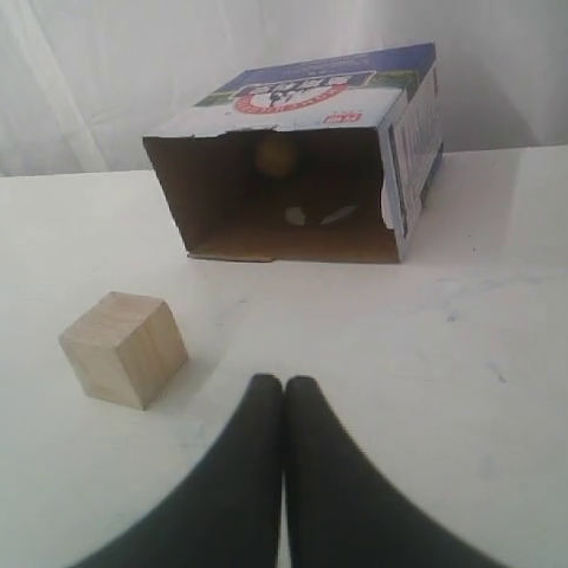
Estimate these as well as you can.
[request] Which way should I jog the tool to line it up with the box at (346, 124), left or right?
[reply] Right.
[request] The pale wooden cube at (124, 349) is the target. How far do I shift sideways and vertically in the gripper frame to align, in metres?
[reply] 0.110 metres to the left, 0.139 metres down.
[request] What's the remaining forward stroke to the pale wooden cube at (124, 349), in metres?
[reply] 0.277 metres.
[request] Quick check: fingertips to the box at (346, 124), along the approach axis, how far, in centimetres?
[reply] 38.7 centimetres.
